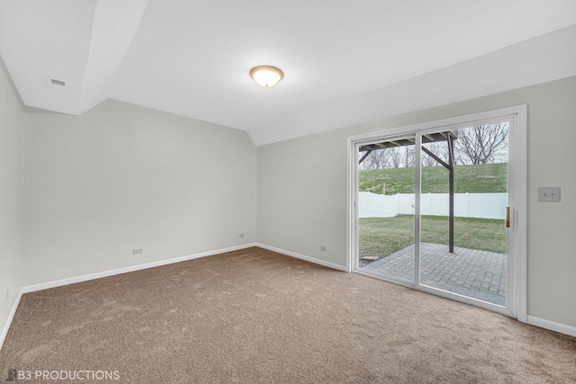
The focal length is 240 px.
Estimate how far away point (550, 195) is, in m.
2.098
